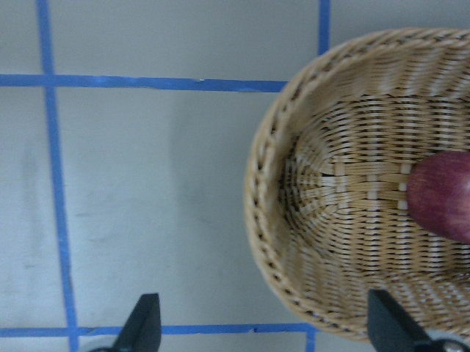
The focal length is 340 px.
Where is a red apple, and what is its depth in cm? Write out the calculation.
Position in the image: (438, 187)
Endpoints: (438, 153), (438, 234)
Apparent size = 234 - 153 = 81 px
Real size ≈ 6.6 cm
Distance = focal length * real size / apparent size = 340 * 6.6 / 81 = 27.7 cm
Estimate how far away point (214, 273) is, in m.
0.328
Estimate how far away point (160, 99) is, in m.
0.297
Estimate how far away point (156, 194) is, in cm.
31.1
